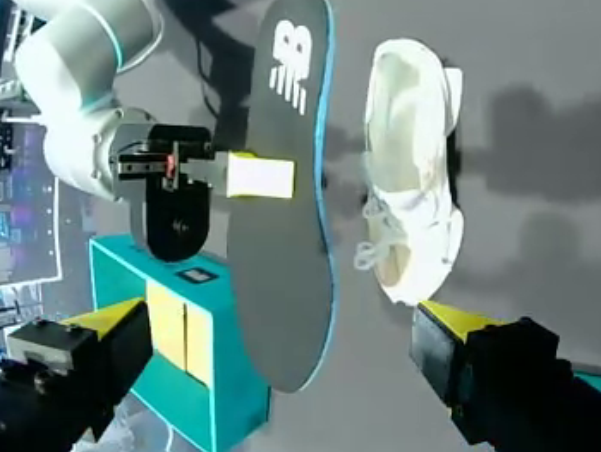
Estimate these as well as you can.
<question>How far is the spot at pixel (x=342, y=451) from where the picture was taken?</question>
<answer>approx. 53.8 centimetres</answer>
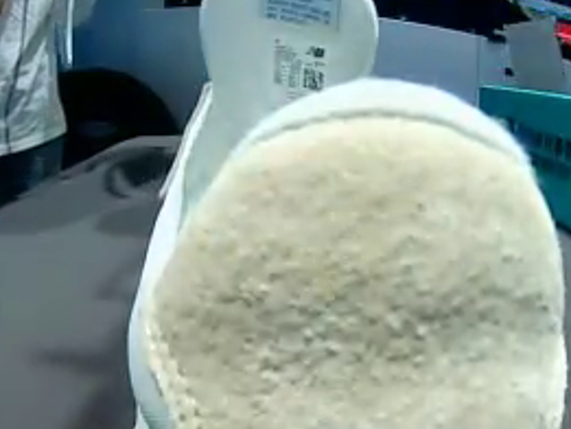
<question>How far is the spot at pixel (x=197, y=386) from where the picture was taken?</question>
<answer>approx. 5.0 centimetres</answer>
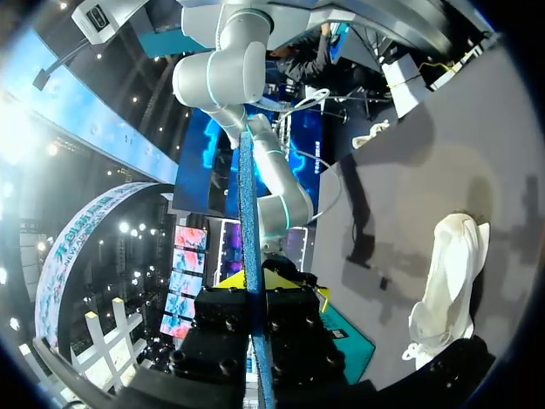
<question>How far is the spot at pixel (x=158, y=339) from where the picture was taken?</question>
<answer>approx. 465.1 centimetres</answer>
